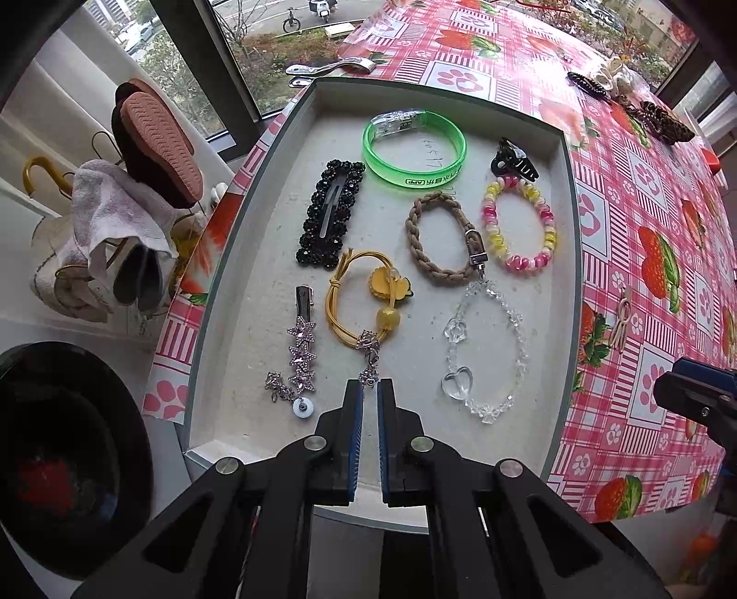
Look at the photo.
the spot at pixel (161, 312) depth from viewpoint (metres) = 0.55
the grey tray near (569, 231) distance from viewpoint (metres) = 0.15
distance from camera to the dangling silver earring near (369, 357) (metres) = 0.17
